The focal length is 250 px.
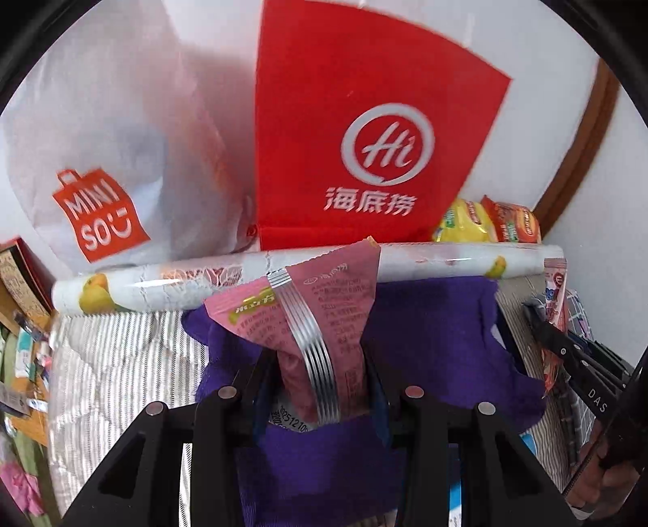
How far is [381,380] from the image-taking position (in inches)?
3.16

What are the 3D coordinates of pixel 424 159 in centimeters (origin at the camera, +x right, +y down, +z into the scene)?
(9.8, -11.4, 19.8)

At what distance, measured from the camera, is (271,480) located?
0.153 metres

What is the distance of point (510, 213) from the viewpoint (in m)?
0.371

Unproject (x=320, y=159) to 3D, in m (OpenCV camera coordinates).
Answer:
(0.001, -0.103, 0.192)

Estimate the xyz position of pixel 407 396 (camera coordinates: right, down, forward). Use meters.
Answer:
(0.028, 0.037, 0.071)

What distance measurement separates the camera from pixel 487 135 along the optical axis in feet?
0.574

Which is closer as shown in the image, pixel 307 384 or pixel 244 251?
pixel 307 384

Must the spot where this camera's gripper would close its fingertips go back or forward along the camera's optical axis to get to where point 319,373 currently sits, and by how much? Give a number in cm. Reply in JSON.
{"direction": "back", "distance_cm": 4.4}

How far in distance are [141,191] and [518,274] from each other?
0.510m

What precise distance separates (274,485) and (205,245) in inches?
9.02

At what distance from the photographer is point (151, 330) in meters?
0.218

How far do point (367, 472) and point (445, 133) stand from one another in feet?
1.013

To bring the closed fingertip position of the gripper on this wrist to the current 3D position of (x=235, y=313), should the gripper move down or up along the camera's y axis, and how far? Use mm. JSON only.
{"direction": "up", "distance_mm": 22}

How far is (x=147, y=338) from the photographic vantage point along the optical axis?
0.211 meters

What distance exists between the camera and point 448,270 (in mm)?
261

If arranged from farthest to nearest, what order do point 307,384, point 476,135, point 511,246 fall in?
1. point 511,246
2. point 476,135
3. point 307,384

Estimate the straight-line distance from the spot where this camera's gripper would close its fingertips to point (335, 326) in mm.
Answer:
43

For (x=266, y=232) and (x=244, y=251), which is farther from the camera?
(x=244, y=251)

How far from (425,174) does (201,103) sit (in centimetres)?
22.5

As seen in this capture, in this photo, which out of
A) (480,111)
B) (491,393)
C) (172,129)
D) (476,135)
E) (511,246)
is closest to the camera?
(172,129)

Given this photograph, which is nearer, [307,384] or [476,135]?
[307,384]

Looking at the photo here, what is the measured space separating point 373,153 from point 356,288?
148 millimetres

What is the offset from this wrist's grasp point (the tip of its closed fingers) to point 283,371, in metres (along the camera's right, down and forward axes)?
(-0.014, 0.000, -0.039)

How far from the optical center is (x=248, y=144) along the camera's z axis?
0.266m

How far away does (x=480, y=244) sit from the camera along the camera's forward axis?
0.921 feet

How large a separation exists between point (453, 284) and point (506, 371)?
5.17 inches
